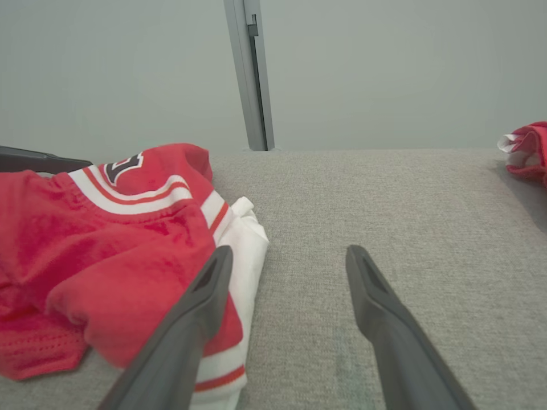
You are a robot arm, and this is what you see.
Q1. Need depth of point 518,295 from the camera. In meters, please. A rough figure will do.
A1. Roughly 0.13 m.

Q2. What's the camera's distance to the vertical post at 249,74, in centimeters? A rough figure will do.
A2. Around 62 cm.

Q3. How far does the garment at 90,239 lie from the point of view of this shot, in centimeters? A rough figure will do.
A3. I'd say 12 cm.

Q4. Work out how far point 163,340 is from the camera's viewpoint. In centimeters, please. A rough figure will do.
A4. Roughly 6 cm.

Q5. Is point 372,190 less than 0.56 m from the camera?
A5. yes

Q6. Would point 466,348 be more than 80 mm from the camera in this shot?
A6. yes

